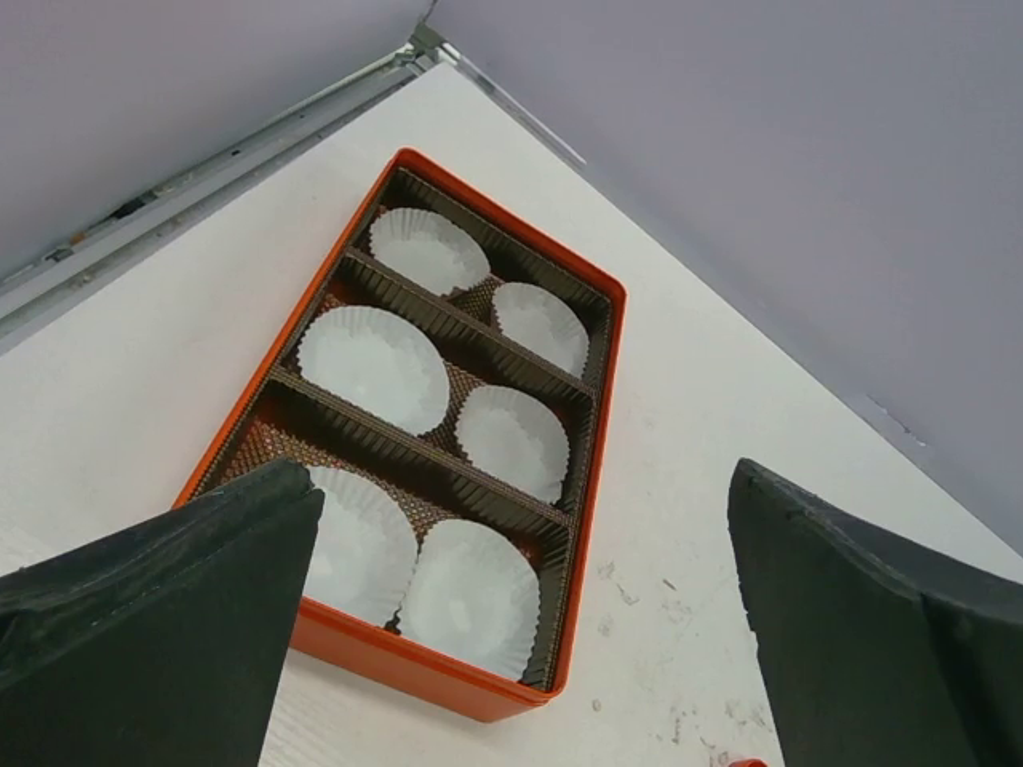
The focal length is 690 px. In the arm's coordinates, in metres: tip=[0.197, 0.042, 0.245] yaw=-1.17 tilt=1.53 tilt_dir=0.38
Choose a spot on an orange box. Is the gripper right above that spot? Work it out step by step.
Orange box: at (357, 646)
Spot straight below the gripper: (247, 691)
Offset right in the picture ≈ 0.035 m
Offset up in the picture ≈ 0.018 m
Picture right, in the arm's axes = (cos(yaw), sin(yaw)) = (cos(-1.17), sin(-1.17)) = (0.390, -0.921)
Picture up, in the arm's axes = (-sin(yaw), cos(yaw)) = (0.921, 0.390)
Move = offset right * picture right + offset up * picture up = 0.035 * (0.390, -0.921) + 0.018 * (0.921, 0.390) = (0.030, -0.025) m
Goal = tip + move = (0.197, 0.042) + (0.030, -0.025) = (0.227, 0.017) m
Distance to move = sqrt(0.030^2 + (-0.025)^2) = 0.039 m
Lined up (within 0.02 m)? 0.039 >= 0.02, so no
